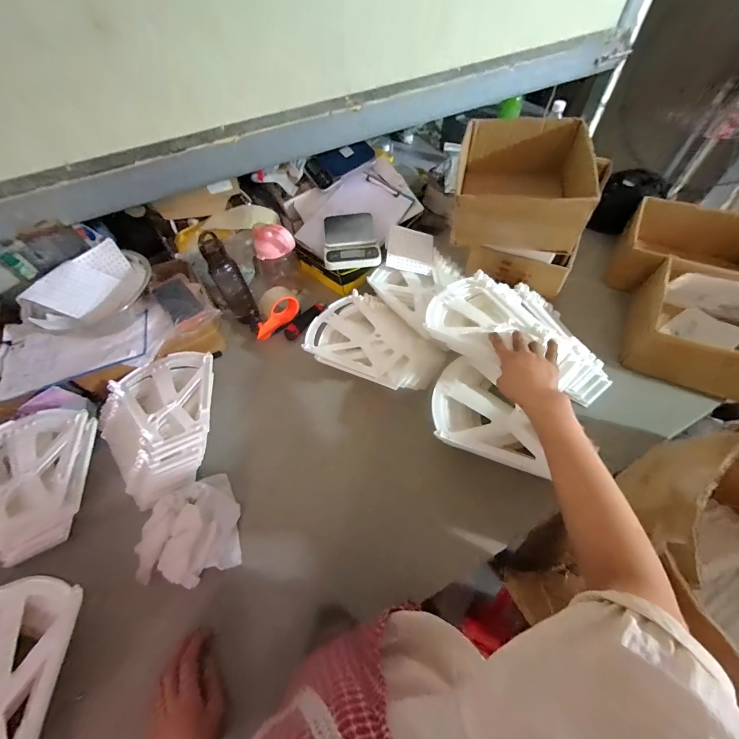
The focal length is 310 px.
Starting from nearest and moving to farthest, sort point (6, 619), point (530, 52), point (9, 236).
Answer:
point (6, 619) < point (9, 236) < point (530, 52)

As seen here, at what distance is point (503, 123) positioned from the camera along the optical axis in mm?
727

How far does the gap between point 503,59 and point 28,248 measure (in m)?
1.31

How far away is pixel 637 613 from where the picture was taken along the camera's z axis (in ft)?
0.83

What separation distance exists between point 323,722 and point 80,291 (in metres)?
0.91

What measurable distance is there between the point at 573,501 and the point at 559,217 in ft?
1.68

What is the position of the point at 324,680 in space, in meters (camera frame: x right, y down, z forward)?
(-0.037, 0.260, 0.262)

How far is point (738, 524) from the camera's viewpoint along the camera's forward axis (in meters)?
0.57

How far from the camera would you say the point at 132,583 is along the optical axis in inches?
21.19

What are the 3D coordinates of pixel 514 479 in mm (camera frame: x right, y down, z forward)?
(273, 208, 589)

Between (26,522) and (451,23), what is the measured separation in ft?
4.65

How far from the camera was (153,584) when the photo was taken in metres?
0.54

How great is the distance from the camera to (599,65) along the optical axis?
3.383 ft

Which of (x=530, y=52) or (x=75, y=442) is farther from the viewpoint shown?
(x=530, y=52)

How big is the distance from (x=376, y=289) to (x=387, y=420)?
0.34m

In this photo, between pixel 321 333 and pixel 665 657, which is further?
pixel 321 333

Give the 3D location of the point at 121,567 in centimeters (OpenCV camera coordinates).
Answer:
(-43.8, 34.9, 55.3)

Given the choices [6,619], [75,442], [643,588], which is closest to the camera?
[643,588]

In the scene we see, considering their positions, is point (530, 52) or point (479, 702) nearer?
point (479, 702)

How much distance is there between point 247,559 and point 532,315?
2.536 feet

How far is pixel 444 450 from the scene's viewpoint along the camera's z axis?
0.64 metres

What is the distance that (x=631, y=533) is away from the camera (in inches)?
13.17

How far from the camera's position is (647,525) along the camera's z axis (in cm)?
40.5
